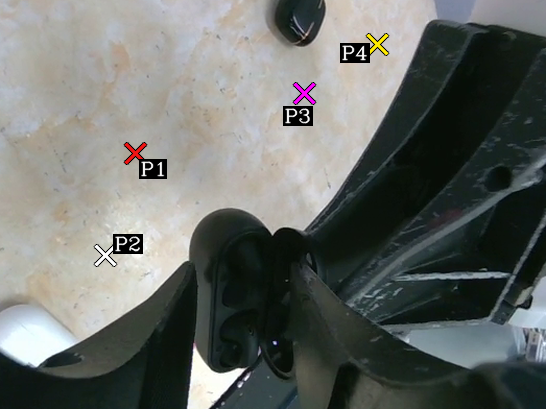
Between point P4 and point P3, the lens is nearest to point P3.
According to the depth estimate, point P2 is 30.6 centimeters from the camera.
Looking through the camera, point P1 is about 31.7 centimeters away.
